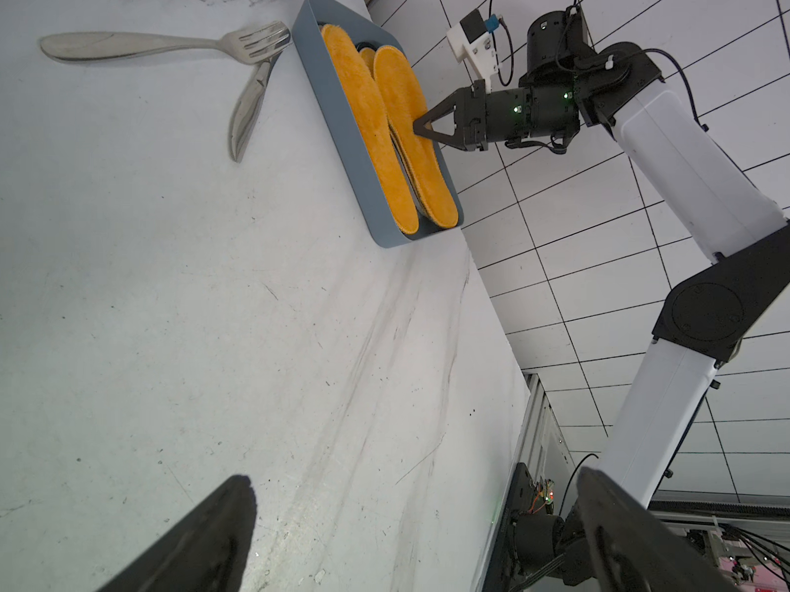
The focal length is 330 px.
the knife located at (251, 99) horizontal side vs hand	left
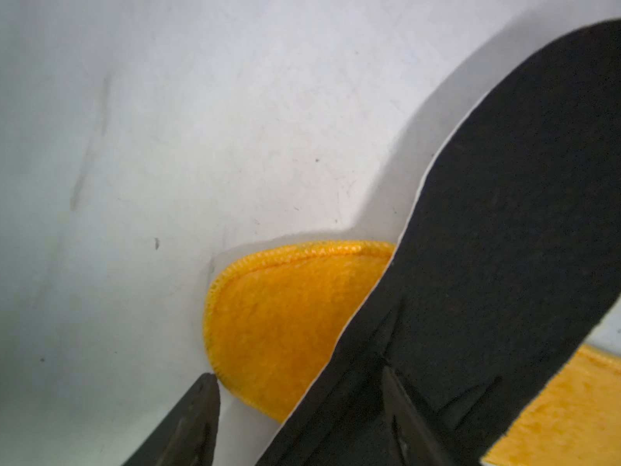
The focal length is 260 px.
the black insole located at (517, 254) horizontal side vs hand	right
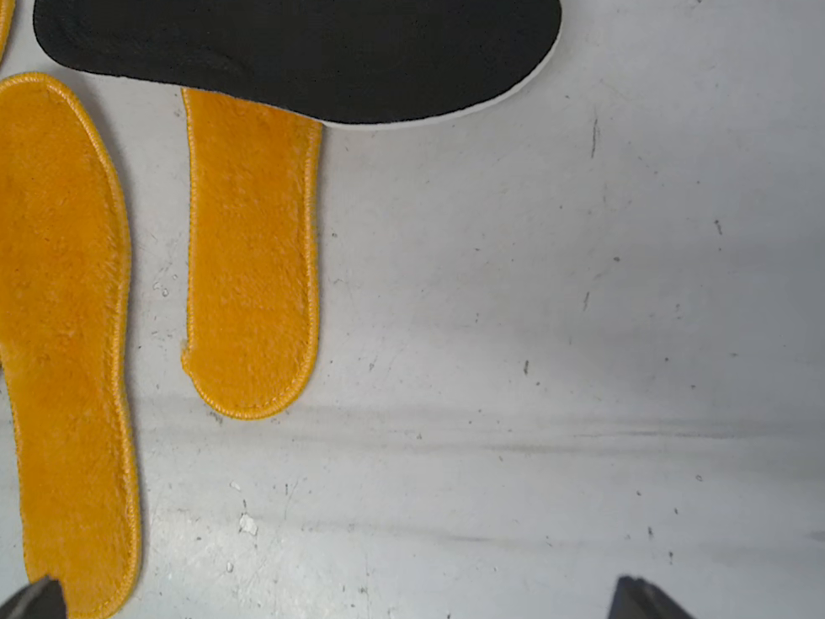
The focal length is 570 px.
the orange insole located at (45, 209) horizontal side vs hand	left
